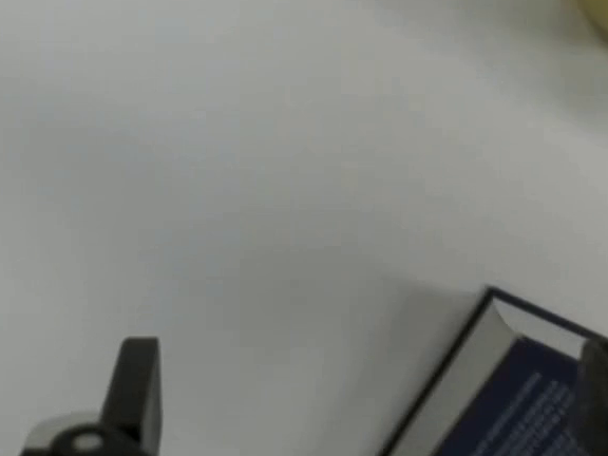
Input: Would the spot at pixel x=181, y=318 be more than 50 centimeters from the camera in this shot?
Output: no
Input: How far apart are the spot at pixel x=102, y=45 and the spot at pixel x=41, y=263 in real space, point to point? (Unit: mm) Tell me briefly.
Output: distance from the spot at pixel x=102, y=45 to the spot at pixel x=41, y=263 is roughly 100 millimeters
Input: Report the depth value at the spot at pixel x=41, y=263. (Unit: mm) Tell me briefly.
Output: The z-distance from the camera to the spot at pixel x=41, y=263 is 335 millimeters.
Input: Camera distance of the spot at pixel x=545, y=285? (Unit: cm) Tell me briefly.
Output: The distance from the camera to the spot at pixel x=545, y=285 is 33.4 centimeters.
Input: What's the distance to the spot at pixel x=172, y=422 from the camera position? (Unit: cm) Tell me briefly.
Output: The depth of the spot at pixel x=172, y=422 is 36.1 centimeters.
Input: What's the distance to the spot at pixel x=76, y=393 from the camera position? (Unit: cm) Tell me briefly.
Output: In this image, the depth of the spot at pixel x=76, y=393 is roughly 35.7 centimeters.
